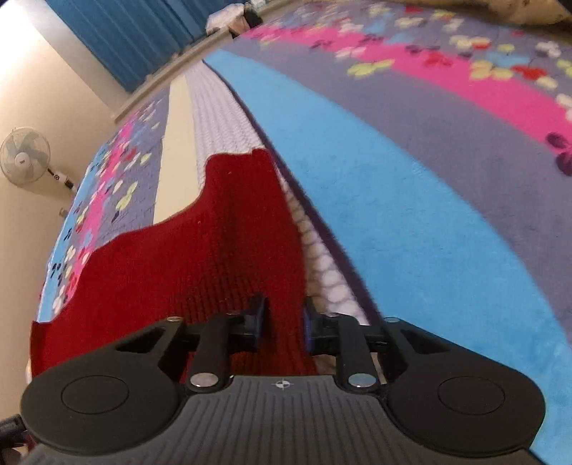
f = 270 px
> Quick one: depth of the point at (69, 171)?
Approximately 154.7 centimeters.
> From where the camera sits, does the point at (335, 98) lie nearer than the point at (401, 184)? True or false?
False.
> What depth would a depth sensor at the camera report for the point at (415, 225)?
Approximately 17.8 centimeters.
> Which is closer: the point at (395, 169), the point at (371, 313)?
The point at (371, 313).
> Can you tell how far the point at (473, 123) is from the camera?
Approximately 20.0 centimeters.
